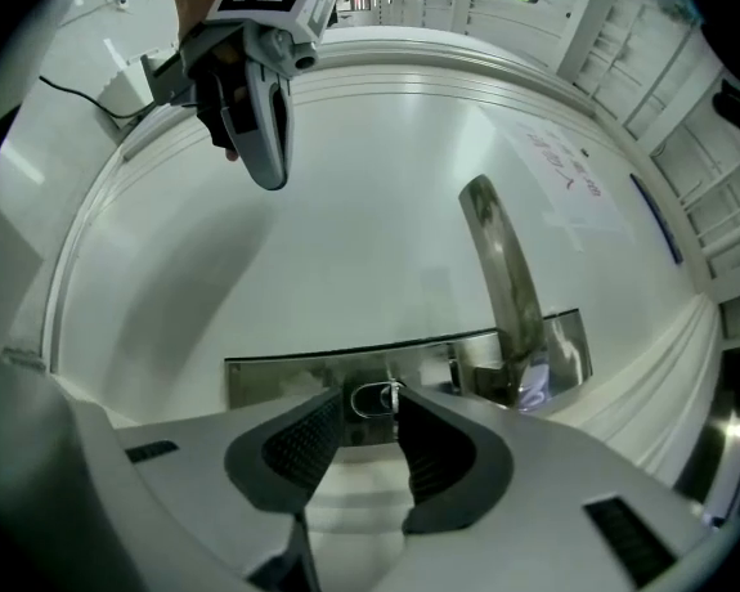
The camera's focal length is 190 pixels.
(1) Say which is more distant from the camera: the steel lock plate located at (288, 373) or the lever handle located at (505, 282).
Solution: The steel lock plate is further away.
(2) Check: the spot at pixel (545, 309) nearer than 30 centimeters to camera?
Solution: yes
(3) How far does the spot at pixel (474, 169) lie from the point of view of this shot? [centimetres]
Solution: It's about 20.0 centimeters away.
(4) Camera-to-spot at pixel (353, 267) range? [centimetres]
Solution: About 16.6 centimeters.
(5) Say the depth of the spot at pixel (456, 355). [centimetres]
Solution: The camera is 13.7 centimeters from the spot at pixel (456, 355).
